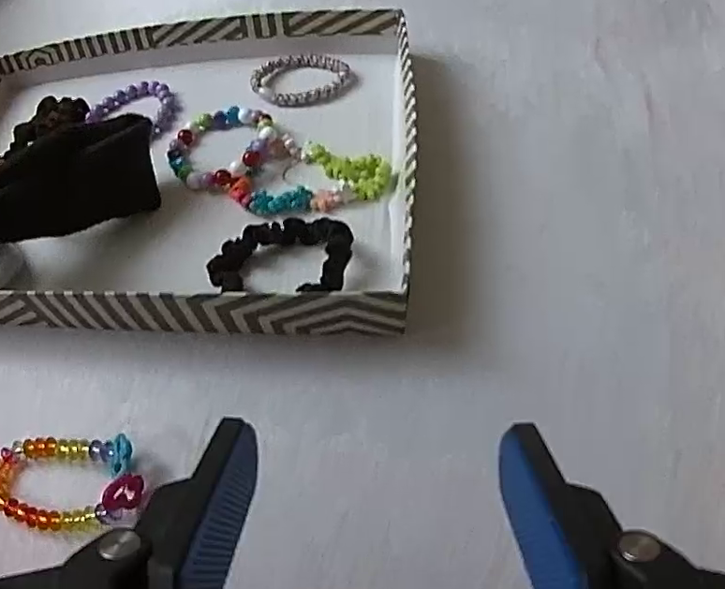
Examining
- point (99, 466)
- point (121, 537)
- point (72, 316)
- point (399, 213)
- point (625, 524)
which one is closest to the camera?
point (121, 537)

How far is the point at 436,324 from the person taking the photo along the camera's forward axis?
25.9 centimetres

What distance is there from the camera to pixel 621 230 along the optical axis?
0.283 meters

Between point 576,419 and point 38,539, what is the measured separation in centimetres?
24.2

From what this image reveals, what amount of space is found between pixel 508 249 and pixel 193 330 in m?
0.157

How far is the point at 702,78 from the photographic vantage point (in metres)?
0.345

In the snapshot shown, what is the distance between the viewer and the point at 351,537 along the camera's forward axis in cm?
20.9

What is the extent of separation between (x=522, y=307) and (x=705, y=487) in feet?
0.396

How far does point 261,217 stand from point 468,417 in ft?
0.483

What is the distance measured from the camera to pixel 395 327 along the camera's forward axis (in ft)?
0.812

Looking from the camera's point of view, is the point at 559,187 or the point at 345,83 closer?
the point at 559,187

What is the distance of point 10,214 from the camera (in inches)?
9.64

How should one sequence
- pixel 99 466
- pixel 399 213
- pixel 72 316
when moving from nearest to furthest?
pixel 99 466 < pixel 72 316 < pixel 399 213

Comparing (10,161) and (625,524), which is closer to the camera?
(625,524)

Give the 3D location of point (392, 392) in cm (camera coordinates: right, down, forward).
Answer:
(1.3, 4.2, 24.2)

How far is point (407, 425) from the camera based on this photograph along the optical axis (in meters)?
0.234

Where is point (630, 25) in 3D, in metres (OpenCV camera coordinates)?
(0.201, -0.202, 0.364)

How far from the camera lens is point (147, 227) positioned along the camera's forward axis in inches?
11.72

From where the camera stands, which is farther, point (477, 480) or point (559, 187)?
point (559, 187)

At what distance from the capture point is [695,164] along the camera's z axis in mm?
309

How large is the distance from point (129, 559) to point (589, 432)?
0.668ft

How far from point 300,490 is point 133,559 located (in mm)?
155

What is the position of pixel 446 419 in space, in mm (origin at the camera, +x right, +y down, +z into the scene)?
(35, 52, 234)
